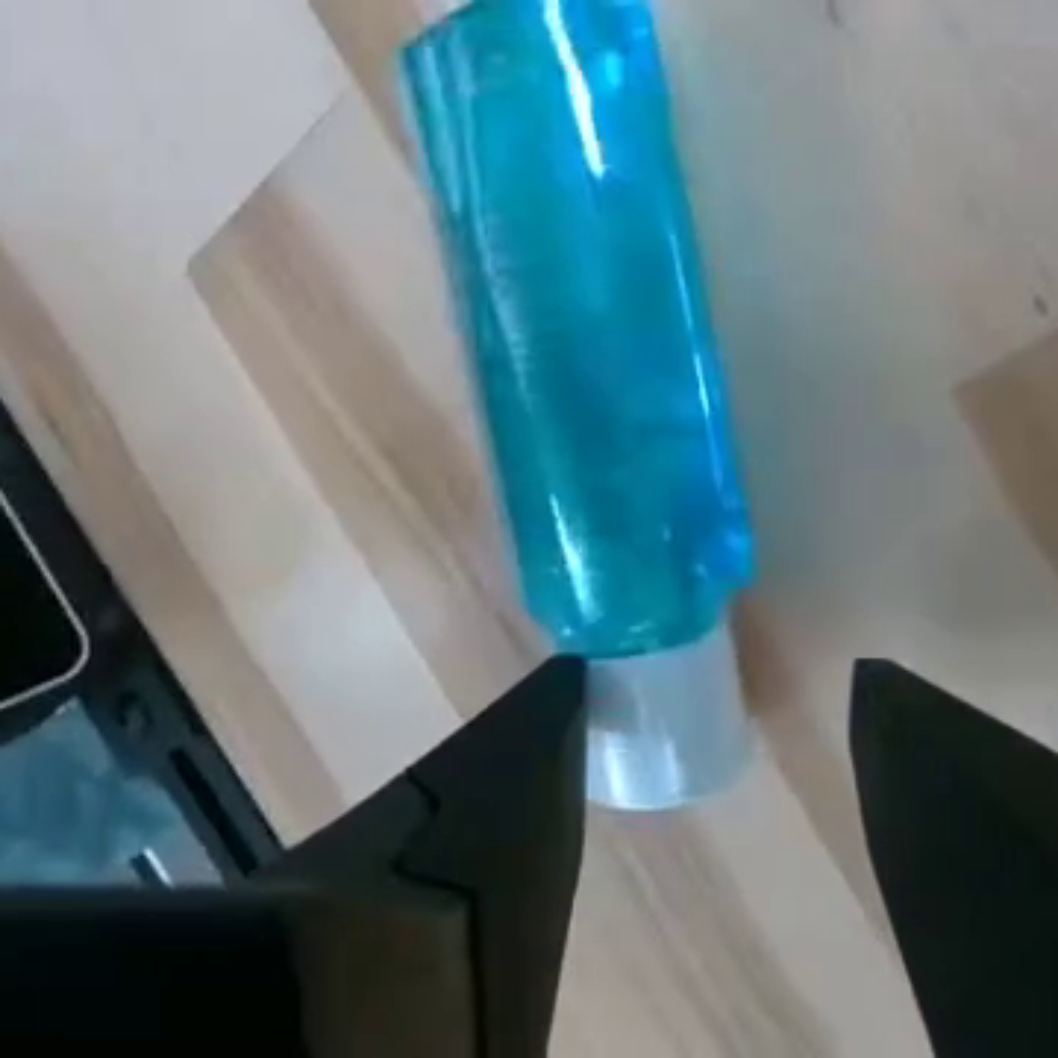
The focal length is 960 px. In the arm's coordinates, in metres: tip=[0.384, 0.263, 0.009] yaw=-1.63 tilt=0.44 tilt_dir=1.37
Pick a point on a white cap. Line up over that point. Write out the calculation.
White cap: at (671, 730)
Spot straight below the gripper: (732, 681)
Gap right in the image ≈ -0.006 m
Gap up in the image ≈ -0.005 m
Image right, in the arm's axes = (cos(yaw), sin(yaw)) = (cos(-1.63), sin(-1.63)) = (-0.059, -0.998)
Image up, in the arm's axes = (-sin(yaw), cos(yaw)) = (0.998, -0.059)
Move = gap right · image right + gap up · image up = -0.006 · (-0.059, -0.998) + (-0.005) · (0.998, -0.059) = (-0.005, 0.006) m
Goal = tip + move = (0.384, 0.263) + (-0.005, 0.006) = (0.379, 0.269) m
Length of the move = √((-0.005)² + 0.006²) = 0.008 m
Already lined up (within 0.02 m)? 0.008 < 0.02, so yes
